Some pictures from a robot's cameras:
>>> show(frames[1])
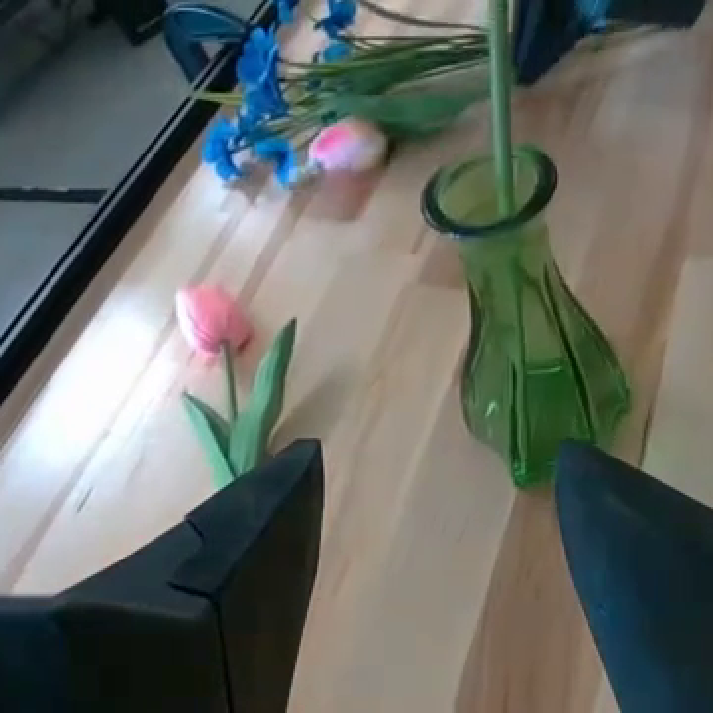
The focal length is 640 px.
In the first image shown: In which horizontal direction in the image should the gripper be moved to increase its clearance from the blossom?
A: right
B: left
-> A
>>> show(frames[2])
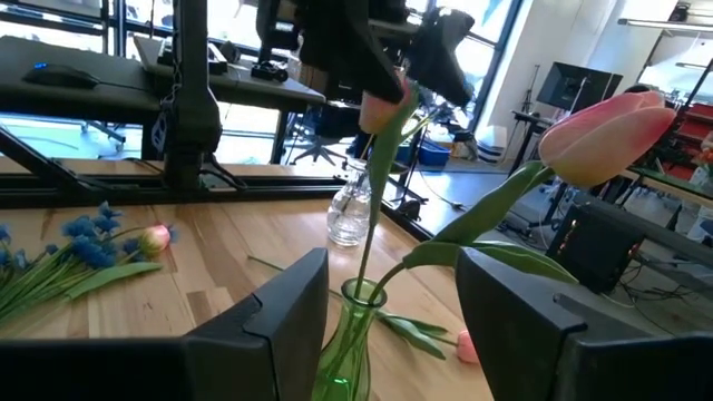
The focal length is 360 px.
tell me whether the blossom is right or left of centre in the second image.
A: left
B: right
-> B
